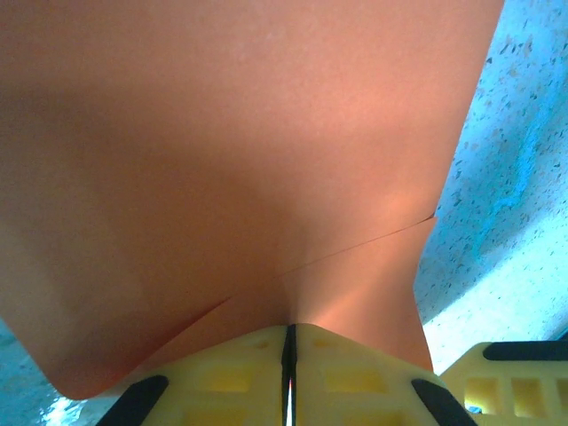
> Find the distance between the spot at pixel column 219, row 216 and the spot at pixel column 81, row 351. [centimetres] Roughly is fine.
My estimate is 3 centimetres.
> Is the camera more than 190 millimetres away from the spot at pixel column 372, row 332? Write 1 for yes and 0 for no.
0
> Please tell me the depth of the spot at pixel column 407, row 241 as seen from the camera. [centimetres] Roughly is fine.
It's about 10 centimetres away.
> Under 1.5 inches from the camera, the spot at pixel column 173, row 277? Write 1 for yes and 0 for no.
0
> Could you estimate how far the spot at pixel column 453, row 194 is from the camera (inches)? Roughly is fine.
Around 4 inches.
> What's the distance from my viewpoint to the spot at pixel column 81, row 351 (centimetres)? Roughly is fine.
About 6 centimetres from the camera.
